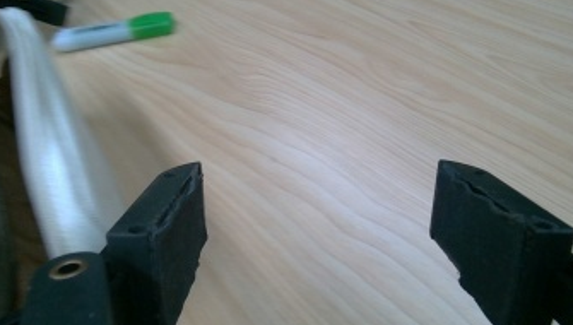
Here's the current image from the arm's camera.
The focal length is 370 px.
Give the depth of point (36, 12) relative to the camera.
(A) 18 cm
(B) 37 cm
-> B
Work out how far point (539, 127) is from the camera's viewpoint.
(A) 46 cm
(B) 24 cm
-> B
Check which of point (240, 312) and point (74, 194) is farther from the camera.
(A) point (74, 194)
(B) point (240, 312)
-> B
